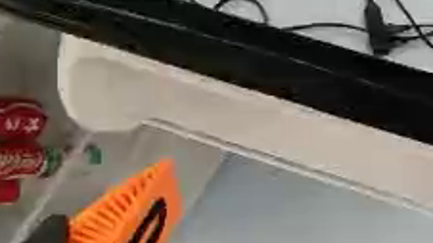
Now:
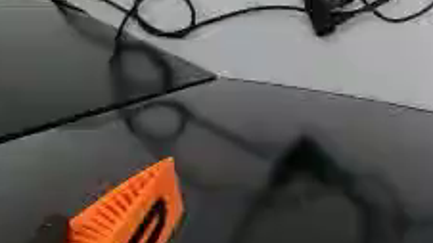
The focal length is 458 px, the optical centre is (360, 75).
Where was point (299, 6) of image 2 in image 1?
[362, 27]
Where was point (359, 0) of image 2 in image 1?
[414, 30]
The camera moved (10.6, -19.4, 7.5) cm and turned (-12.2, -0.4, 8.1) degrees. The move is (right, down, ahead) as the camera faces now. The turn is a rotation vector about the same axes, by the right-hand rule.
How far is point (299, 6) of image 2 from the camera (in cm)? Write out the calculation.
Match in image 1: (362, 27)
Lens distortion: small
With the camera's turn undone = (362, 27) rotated by (12.2, 0.4, -8.1) degrees = (351, -75)
Shift in y = -75 - 6 = -81 px
Pixels from centre = -75 - 75 = -150 px
Depth = (focal length * move down - pixels from centre * move ahead) / shift = (458 * (-19.4) - (-150) * 7.5) / (-81) = (-8885.2 - (-1125)) / (-81) = -7760.2 / (-81) = 95.8 cm
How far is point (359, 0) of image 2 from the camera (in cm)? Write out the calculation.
Match in image 1: (414, 30)
Lens distortion: small
With the camera's turn undone = (414, 30) rotated by (12.2, 0.4, -8.1) degrees = (406, -80)
Shift in y = -80 - 0 = -80 px
Pixels from centre = -80 - 75 = -155 px
Depth = (focal length * move down - pixels from centre * move ahead) / shift = (458 * (-19.4) - (-155) * 7.5) / (-80) = (-8885.2 - (-1162.5)) / (-80) = -7722.7 / (-80) = 96.5 cm
